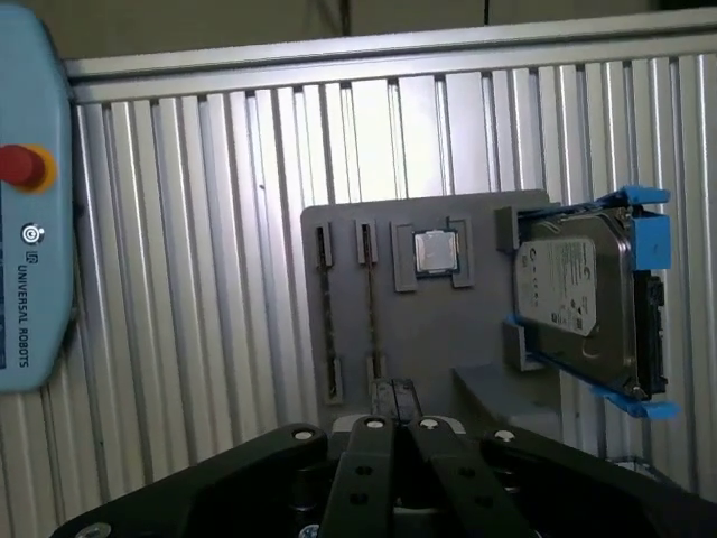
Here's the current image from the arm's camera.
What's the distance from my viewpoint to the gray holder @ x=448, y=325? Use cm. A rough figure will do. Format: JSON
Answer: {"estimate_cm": 37}
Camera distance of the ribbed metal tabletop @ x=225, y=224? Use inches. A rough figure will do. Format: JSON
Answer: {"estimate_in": 15}
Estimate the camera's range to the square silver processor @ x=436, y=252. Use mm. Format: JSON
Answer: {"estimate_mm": 354}
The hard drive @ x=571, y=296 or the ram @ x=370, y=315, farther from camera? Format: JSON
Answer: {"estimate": "ram"}
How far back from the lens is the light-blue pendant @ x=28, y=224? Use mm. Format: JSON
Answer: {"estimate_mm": 333}
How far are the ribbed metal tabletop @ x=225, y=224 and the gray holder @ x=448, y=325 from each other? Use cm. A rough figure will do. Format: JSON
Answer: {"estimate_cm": 20}
